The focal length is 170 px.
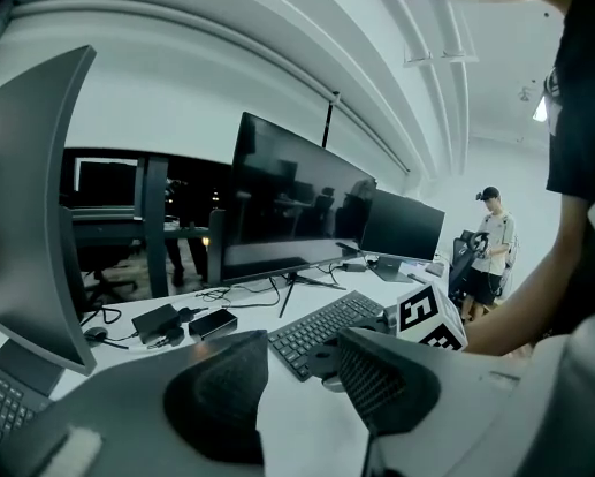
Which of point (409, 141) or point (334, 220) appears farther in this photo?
point (409, 141)

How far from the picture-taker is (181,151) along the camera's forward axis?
55.6cm

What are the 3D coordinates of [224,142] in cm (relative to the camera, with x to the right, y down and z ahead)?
(-30.6, -40.4, 65.5)

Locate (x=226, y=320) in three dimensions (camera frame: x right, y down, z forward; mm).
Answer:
(-143, 163, 314)

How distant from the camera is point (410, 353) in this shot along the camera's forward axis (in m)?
0.05

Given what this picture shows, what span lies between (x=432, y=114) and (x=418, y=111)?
1.512 ft

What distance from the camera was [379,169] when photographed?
5.123 ft

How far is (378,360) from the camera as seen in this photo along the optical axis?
5.7 centimetres

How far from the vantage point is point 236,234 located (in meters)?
0.36

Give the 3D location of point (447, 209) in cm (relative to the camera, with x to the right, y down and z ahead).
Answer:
(258.2, -53.1, 241.5)

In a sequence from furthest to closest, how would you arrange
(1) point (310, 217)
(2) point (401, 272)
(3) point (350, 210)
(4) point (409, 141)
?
(4) point (409, 141)
(2) point (401, 272)
(3) point (350, 210)
(1) point (310, 217)

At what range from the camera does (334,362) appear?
22.0 centimetres

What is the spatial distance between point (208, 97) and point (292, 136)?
51.3 cm

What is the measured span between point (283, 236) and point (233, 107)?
0.63 metres

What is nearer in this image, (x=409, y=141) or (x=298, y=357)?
(x=298, y=357)

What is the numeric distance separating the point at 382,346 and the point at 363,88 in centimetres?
123.8

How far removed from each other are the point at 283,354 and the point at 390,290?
620 millimetres

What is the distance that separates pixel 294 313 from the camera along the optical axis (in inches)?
18.71

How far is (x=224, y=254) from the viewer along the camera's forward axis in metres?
0.36

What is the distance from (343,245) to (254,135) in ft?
1.68

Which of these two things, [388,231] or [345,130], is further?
[345,130]

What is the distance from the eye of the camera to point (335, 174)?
50.5 centimetres

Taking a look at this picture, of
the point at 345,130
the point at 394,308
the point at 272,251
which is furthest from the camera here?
the point at 345,130
